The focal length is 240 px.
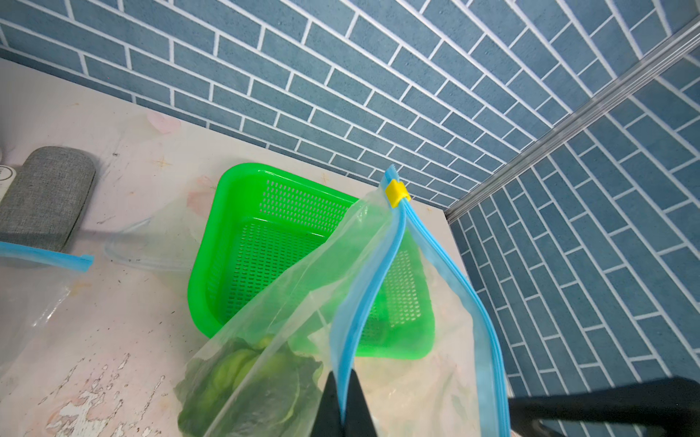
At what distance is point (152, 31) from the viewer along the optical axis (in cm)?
38.0

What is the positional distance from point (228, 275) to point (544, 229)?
72.9 centimetres

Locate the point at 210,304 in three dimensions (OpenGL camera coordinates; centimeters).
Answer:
(-15.8, -8.0, -29.6)

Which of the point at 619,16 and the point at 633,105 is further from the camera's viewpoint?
the point at 633,105

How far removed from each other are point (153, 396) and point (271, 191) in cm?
29.3

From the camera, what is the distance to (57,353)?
0.860 ft

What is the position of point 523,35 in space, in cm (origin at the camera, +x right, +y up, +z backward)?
(32.1, 33.0, -43.5)

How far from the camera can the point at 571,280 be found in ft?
1.839

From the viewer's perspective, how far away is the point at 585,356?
52.7 cm

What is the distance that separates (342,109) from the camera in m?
0.514

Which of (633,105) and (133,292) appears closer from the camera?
(133,292)

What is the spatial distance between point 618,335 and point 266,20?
2.768 ft

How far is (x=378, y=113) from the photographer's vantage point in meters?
0.531

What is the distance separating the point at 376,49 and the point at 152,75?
1.287ft

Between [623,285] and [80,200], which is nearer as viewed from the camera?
[80,200]

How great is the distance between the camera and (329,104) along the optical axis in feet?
1.651

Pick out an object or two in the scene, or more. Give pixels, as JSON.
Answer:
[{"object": "grey case", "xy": [46, 197]}]

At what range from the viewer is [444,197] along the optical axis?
804 millimetres
